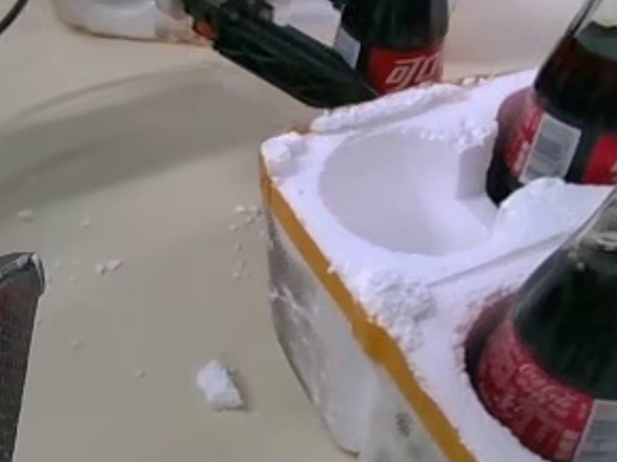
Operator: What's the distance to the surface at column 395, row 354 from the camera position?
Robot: It's about 27.2 centimeters away.
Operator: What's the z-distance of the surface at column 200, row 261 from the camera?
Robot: I'd estimate 41.0 centimeters.
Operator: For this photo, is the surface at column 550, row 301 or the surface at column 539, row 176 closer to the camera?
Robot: The surface at column 550, row 301 is the nearer one.
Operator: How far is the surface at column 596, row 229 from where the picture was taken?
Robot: Approximately 22.9 centimeters.
